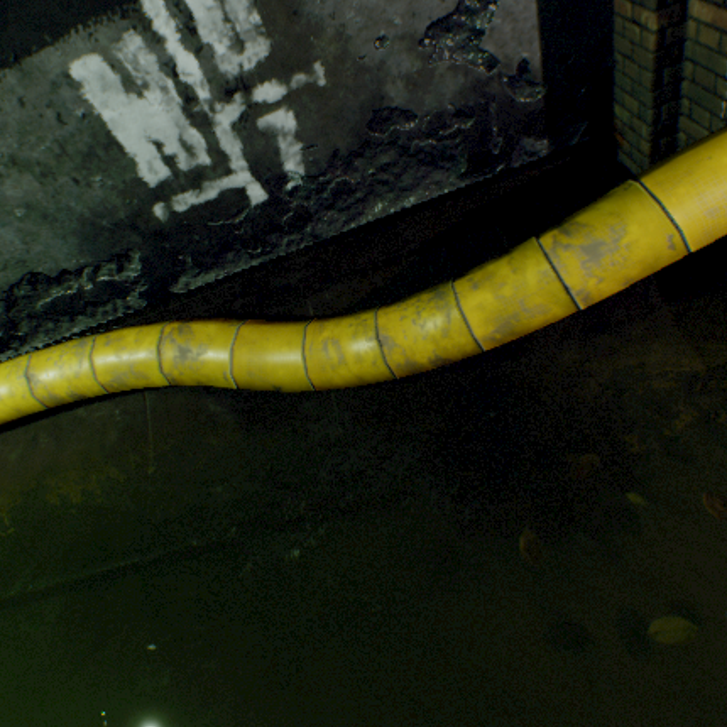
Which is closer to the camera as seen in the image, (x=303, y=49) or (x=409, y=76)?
(x=303, y=49)

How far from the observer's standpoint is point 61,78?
7.86 feet

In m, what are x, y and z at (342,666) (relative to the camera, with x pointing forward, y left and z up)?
(2.58, 0.11, -1.34)

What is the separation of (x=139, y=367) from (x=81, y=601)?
54.3 inches

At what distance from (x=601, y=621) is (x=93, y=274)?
3.25 meters

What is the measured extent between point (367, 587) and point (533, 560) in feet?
2.68

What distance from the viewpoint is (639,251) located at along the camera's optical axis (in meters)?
2.43

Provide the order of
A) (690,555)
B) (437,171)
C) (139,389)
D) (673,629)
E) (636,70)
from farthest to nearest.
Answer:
(139,389), (437,171), (636,70), (690,555), (673,629)

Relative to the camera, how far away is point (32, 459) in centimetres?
363

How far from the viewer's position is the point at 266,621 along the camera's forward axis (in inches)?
110

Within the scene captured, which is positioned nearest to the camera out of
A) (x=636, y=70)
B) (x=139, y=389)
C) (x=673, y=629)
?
(x=673, y=629)

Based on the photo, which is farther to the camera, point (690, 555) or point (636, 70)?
point (636, 70)

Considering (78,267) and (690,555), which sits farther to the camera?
(78,267)

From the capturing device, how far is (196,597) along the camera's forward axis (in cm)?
297

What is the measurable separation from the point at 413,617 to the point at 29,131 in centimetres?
306

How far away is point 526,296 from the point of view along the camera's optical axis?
2.61 m

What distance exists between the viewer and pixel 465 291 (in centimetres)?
272

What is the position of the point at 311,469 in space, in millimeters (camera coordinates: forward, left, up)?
(3085, 305, -572)

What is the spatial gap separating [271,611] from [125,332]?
181 cm

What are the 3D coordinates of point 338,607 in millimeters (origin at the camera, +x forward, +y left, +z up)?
(2741, 138, -1152)

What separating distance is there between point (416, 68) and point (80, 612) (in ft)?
11.6

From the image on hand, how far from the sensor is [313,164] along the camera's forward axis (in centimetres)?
301

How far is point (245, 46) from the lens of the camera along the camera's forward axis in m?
2.46
